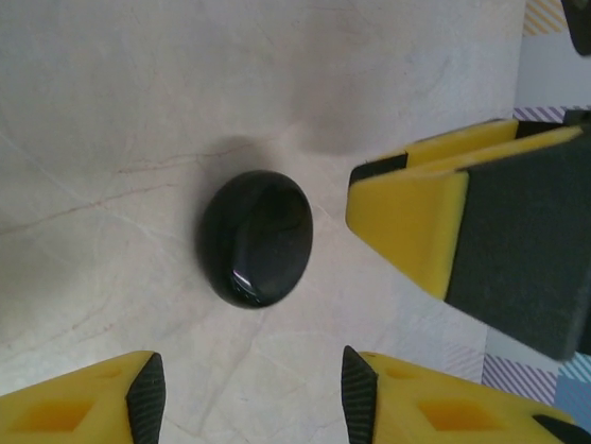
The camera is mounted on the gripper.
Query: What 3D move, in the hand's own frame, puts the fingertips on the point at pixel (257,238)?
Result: That's 0.1 inches right, 0.2 inches up and 2.1 inches forward.
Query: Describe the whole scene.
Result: The camera looks down at a pale surface with faint, reddish-brown veins, where a shiny, rounded black object is lying. Two yellow fingers with black ridged tips reach in from the bottom corners, and a blocky yellow and black object comes in from the right. Along the right edge there are patches of striped pattern in colours such as purple, orange and blue.
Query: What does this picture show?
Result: A glossy, rounded black object sits on a pale, veined surface, with yellow and black gripper fingers at the bottom and a yellow and black object at the right.
